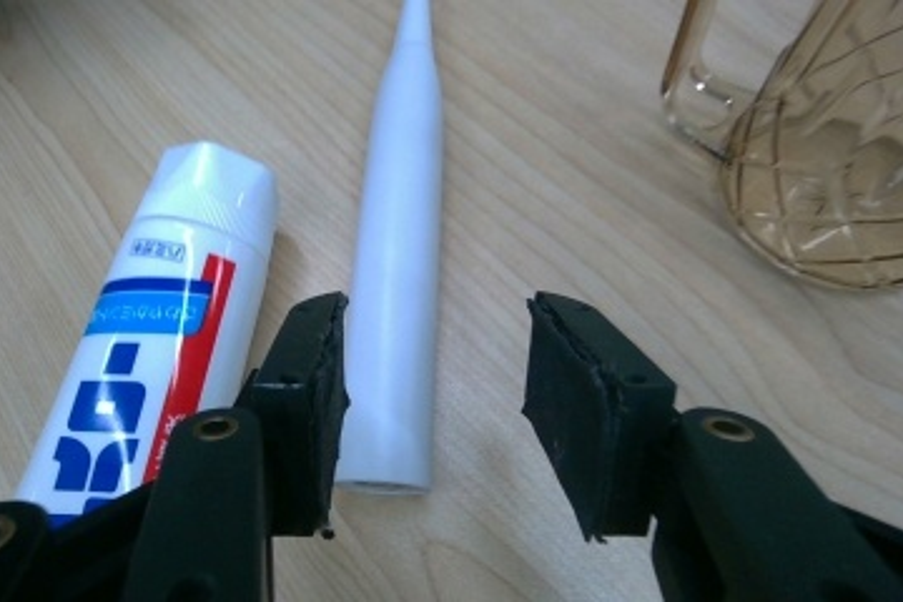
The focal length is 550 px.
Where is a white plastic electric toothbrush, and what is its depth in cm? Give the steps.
Location: (400, 237)
Edges: (357, 242), (437, 247)
Apparent size = √((437 − 357)² + (247 − 242)²) = 80 px
True size ≈ 2.3 cm
Distance from the camera = focal length × true size ÷ apparent size = 550 × 2.3 ÷ 80 = 15.8 cm
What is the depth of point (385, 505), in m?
0.141
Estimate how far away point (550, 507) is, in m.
0.138
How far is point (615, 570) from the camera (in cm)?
13.1
